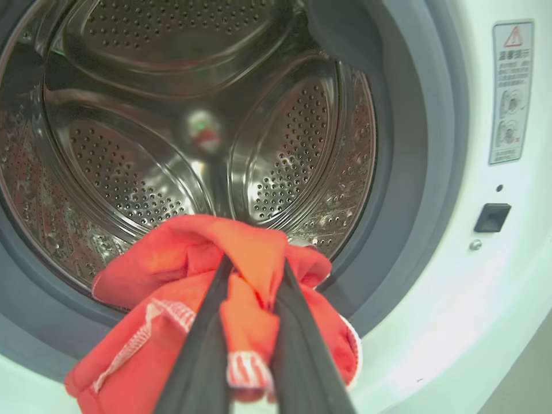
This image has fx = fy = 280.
| camera range to the spot at pixel x=529, y=198 | 186 mm. |
| straight-line distance the spot at pixel x=529, y=198 to the spot at pixel x=528, y=232 | 24 mm. |
| which farther the spot at pixel x=491, y=287 vs the spot at pixel x=486, y=196 | The spot at pixel x=491, y=287. |
